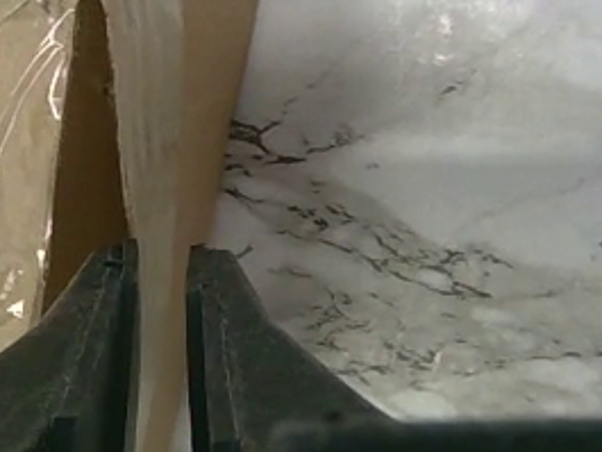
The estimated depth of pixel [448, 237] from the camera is 0.187 m.
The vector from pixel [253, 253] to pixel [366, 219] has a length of 0.030 m.
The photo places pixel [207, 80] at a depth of 0.180 m.
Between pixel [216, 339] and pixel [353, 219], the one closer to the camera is pixel [216, 339].
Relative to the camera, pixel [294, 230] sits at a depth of 0.202 m.
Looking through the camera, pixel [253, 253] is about 0.208 m away.
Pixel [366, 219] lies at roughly 0.193 m from the camera.
